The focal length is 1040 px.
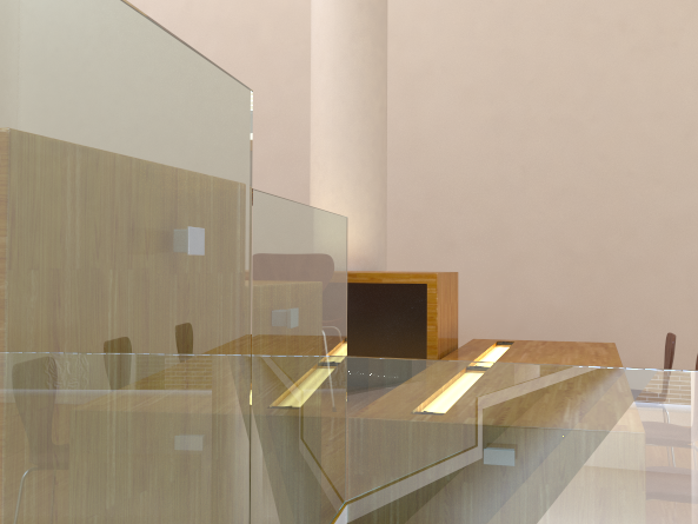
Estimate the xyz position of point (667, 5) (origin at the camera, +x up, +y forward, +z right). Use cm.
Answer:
(168, 694, 207)

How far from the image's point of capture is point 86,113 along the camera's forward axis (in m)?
1.04

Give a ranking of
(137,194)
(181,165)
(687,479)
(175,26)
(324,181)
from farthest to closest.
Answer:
(175,26) > (324,181) > (687,479) > (181,165) > (137,194)

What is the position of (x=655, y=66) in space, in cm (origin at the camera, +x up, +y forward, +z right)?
(128, 696, 199)

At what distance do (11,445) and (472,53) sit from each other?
21.7ft

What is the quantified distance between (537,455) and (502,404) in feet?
0.49

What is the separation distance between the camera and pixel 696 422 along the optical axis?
2570 mm

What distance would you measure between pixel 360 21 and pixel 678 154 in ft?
8.24

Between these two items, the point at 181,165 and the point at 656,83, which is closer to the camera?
the point at 181,165

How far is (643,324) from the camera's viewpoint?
22.9ft

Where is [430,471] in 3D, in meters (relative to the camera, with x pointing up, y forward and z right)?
(-0.54, 2.76, 0.21)

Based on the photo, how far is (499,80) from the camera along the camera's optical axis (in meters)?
7.18

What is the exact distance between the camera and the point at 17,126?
888mm

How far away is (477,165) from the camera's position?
7210 millimetres

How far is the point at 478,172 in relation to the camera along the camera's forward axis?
7.21 meters

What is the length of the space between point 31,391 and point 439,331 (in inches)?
154

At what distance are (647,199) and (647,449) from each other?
4.62 meters

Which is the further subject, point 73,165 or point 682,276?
point 682,276

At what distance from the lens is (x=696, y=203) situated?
691 centimetres

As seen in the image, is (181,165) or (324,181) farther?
(324,181)

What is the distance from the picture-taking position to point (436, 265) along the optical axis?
7.27 m

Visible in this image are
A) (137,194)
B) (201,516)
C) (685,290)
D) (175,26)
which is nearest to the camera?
(137,194)

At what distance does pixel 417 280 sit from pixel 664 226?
2.82 metres
